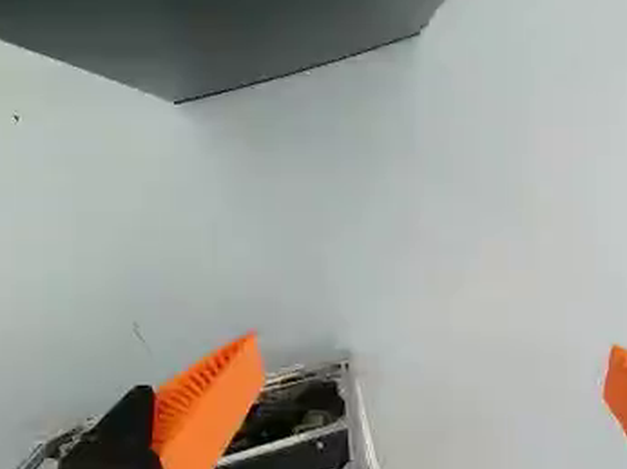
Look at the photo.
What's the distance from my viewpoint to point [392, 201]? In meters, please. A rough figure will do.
Around 0.92 meters
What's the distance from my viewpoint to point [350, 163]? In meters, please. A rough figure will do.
Around 0.90 meters
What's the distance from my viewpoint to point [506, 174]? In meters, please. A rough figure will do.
Around 0.91 meters
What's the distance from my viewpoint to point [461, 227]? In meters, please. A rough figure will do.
Around 0.93 meters
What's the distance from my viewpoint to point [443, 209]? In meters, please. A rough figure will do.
Around 0.92 meters
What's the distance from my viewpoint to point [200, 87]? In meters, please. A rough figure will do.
Around 0.78 meters
